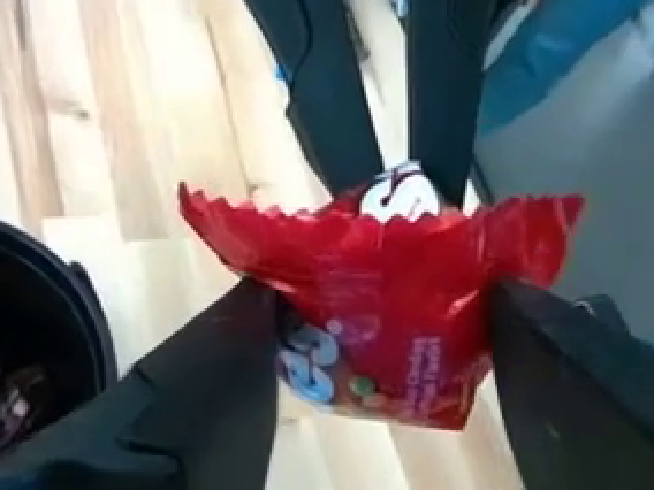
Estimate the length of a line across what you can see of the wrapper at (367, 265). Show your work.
True size ≈ 3.5 cm
Endpoints: (339, 410), (386, 173)
Size in the image = √((386 − 339)² + (410 − 173)²) = 242 px
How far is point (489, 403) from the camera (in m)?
0.484
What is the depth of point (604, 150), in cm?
210.6
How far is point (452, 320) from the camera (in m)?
0.100
